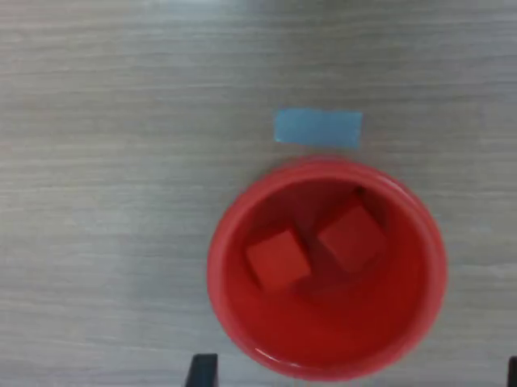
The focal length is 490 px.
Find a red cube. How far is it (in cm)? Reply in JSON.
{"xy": [279, 262], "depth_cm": 24.5}
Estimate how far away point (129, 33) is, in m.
0.249
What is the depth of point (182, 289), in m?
0.285
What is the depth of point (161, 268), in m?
0.282
